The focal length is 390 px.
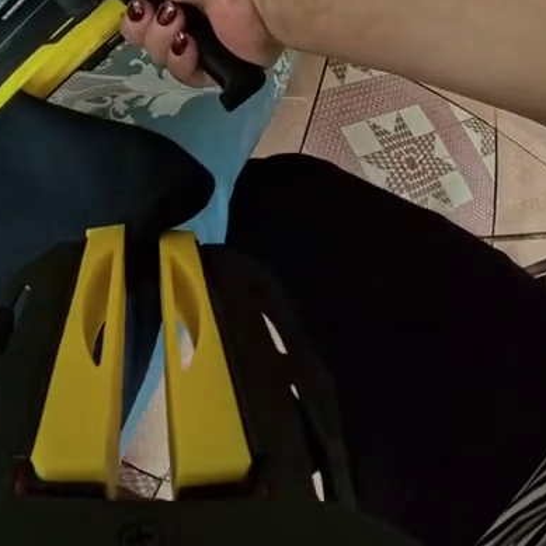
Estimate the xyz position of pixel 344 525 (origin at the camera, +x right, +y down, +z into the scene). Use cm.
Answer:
(1.4, 3.9, 5.6)

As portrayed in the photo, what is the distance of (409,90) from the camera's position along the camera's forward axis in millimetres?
1392

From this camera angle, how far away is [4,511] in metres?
0.043

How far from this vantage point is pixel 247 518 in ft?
0.177

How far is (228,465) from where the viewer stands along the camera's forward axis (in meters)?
0.067

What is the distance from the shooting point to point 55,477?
0.184ft

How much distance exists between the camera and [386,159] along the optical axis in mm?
1285

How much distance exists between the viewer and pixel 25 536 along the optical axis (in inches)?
1.64

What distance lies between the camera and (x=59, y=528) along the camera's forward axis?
0.146ft

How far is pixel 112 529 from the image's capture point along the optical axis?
47 millimetres

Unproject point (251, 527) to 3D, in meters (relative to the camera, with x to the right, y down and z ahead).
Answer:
(-0.001, 0.038, 0.053)

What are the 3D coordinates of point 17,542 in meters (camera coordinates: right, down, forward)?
(-0.033, 0.040, 0.041)
